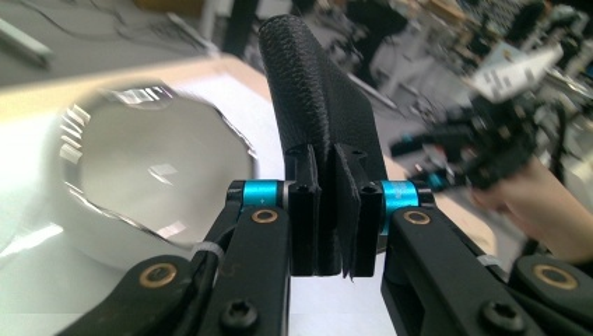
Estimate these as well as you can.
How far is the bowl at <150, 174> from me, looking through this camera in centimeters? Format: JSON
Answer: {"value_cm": 22.0}
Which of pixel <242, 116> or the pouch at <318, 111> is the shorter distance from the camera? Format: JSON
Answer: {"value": "pouch at <318, 111>"}
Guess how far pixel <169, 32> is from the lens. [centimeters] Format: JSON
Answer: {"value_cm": 204.3}
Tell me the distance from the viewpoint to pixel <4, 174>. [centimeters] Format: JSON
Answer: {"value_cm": 24.7}
